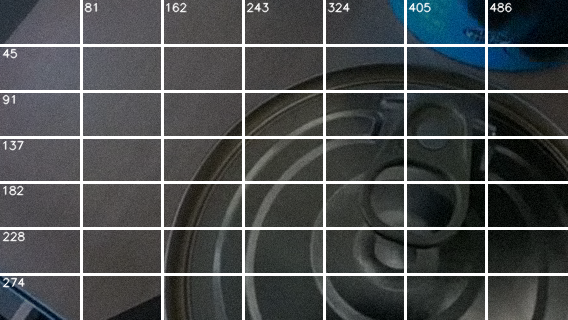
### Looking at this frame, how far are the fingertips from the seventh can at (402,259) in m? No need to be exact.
0.03 m.

